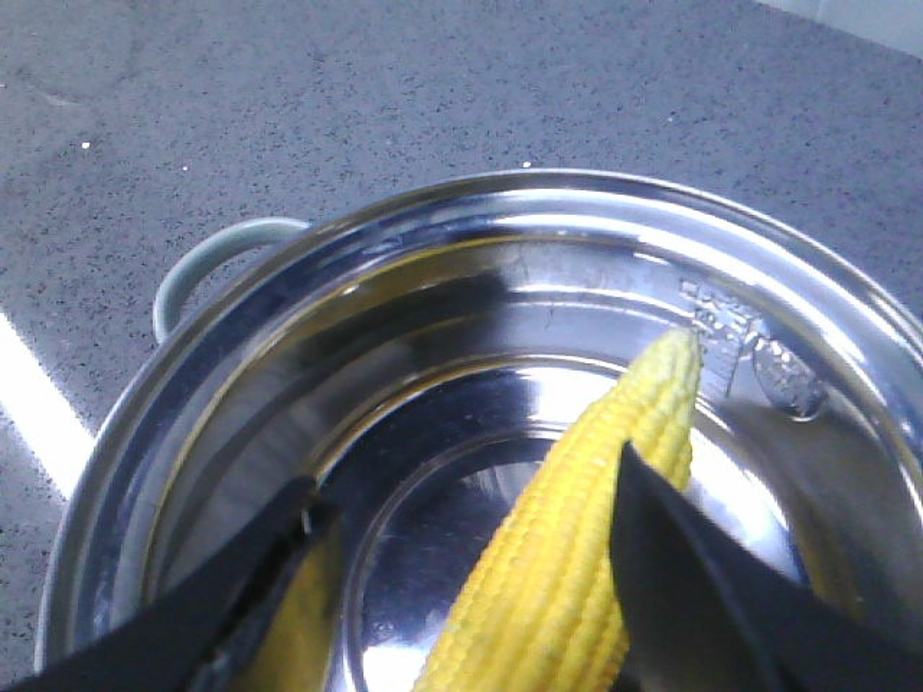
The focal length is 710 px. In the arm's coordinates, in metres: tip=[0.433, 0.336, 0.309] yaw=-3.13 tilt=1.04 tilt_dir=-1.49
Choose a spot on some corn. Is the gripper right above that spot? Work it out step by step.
Corn: at (534, 623)
Going straight down, the gripper lands at: (501, 613)
Error right in the image ≈ 0.007 m
Error up in the image ≈ -0.002 m
Image right, in the arm's axes = (cos(yaw), sin(yaw)) = (cos(-3.13), sin(-3.13)) = (-1.000, -0.012)
Image up, in the arm's axes = (-sin(yaw), cos(yaw)) = (0.012, -1.000)
Move = error right * image right + error up * image up = 0.007 * (-1.000, -0.012) + (-0.002) * (0.012, -1.000) = (-0.007, 0.002) m
Target = tip + move = (0.433, 0.336) + (-0.007, 0.002) = (0.426, 0.338) m
Length of the move = sqrt((-0.007)^2 + 0.002^2) = 0.007 m
Lined up (within 0.02 m)? 0.007 < 0.02, so yes
